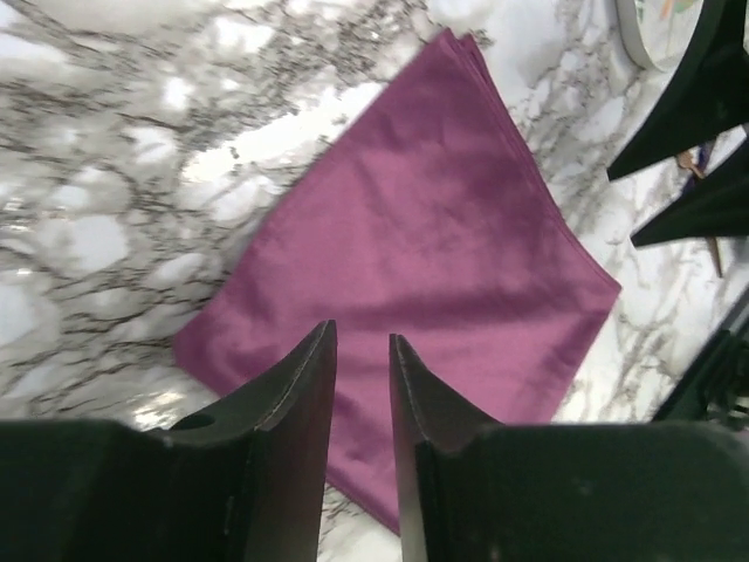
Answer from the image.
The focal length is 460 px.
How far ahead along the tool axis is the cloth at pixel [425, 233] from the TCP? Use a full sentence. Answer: For the fingertips to be even with the cloth at pixel [425, 233], the arm must advance 4.5 inches.
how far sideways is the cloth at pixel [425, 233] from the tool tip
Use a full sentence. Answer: The left-right offset of the cloth at pixel [425, 233] with respect to the end effector is 1.3 inches to the right.
